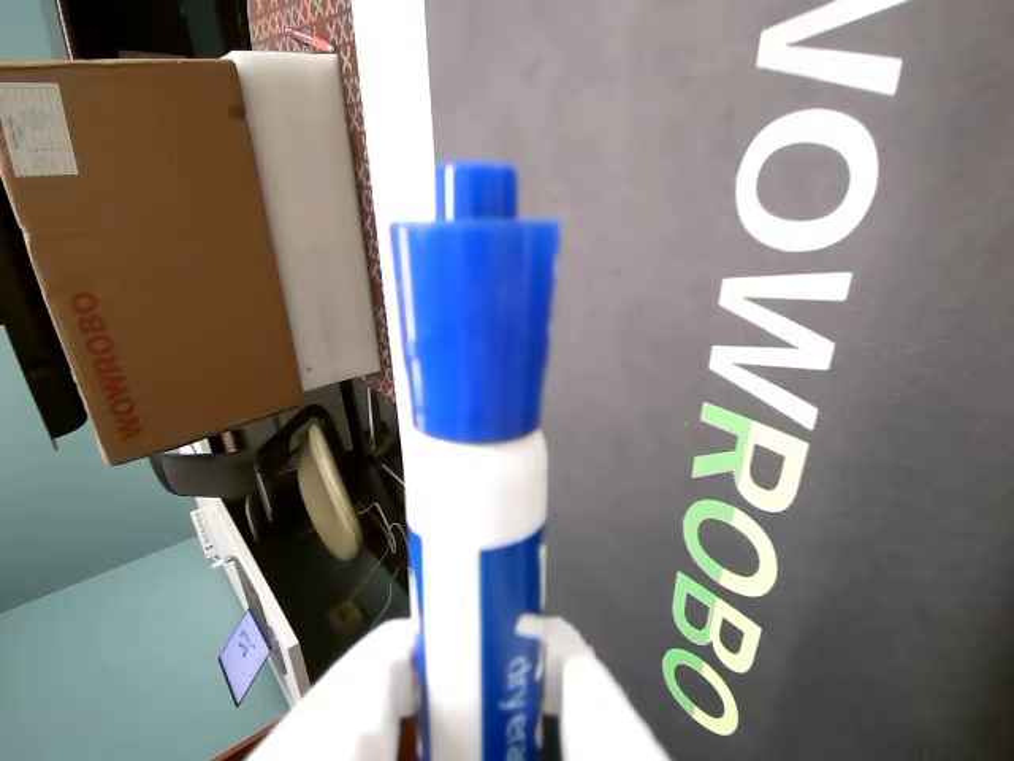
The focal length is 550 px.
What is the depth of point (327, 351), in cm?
77.7
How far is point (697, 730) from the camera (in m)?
0.263
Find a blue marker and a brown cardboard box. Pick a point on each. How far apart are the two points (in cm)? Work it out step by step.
Blue marker: at (477, 598), depth ≈ 8.4 cm
Brown cardboard box: at (129, 167), depth ≈ 55.9 cm
Offset in the image plane ≈ 45.6 cm
Depth offset = 55.9 − 8.4 = 47.5 cm
Distance = √(offset in the image plane² + depth offset²) = √(45.6² + 47.5²) = 65.8 cm
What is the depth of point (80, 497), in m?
2.631
